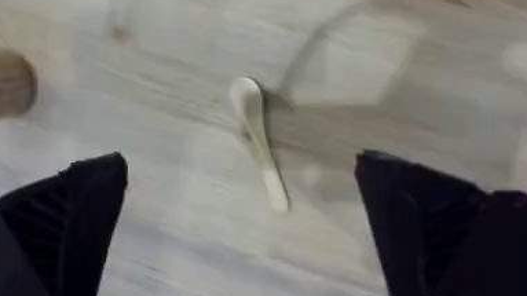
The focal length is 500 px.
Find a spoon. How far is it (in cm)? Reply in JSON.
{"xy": [246, 94], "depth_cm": 38.9}
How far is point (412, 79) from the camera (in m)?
0.366
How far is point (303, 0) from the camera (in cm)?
37.2
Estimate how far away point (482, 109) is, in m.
0.360
